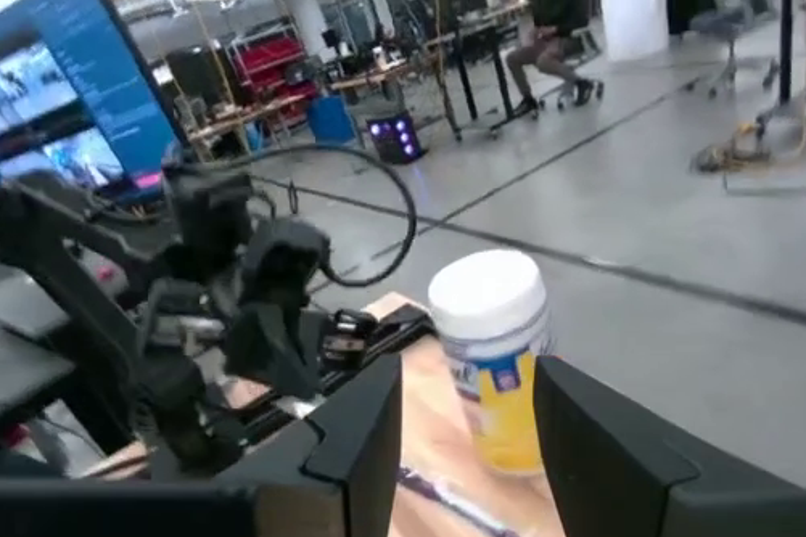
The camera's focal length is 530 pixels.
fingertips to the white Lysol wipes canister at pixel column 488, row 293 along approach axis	0.33 metres
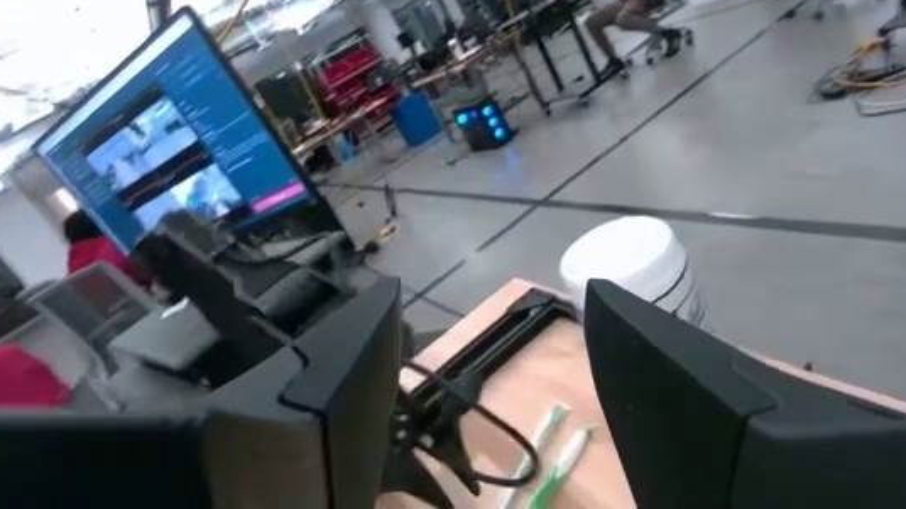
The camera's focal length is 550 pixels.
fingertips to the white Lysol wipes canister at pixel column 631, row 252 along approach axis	0.33 metres
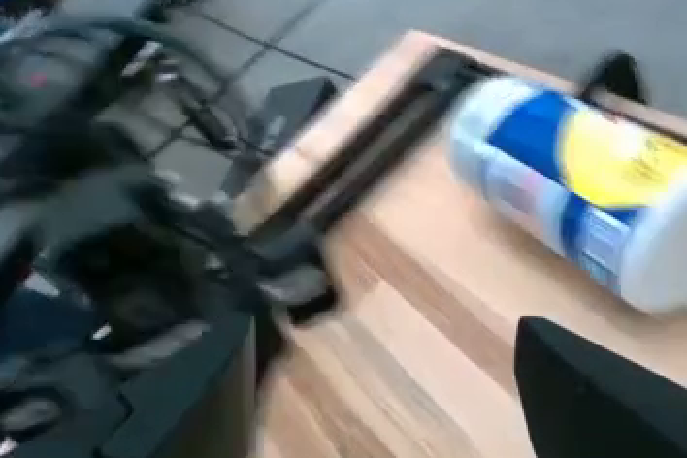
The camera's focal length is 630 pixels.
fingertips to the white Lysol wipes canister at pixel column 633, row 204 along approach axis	0.28 metres
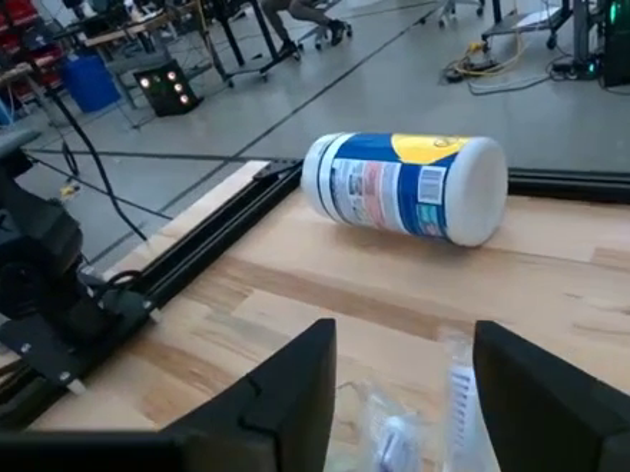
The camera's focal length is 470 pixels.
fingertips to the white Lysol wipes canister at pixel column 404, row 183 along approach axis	0.36 metres
